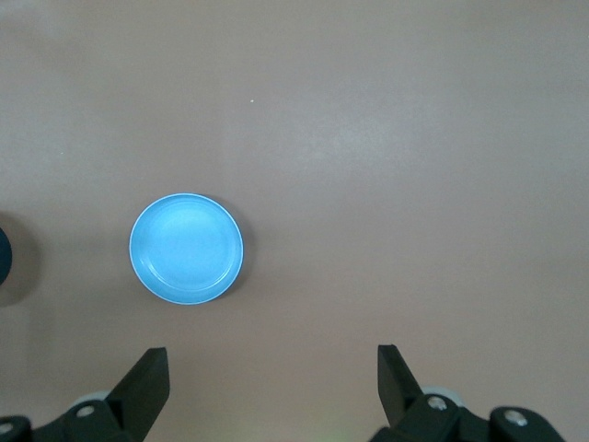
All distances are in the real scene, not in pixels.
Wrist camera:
distance between point [105, 277] and point [456, 21]	30.2 inches.
d(point [202, 210], point [483, 172])	20.0 inches.
distance camera to point [228, 74]	23.9 inches.
point [202, 210] camera depth	24.7 inches.
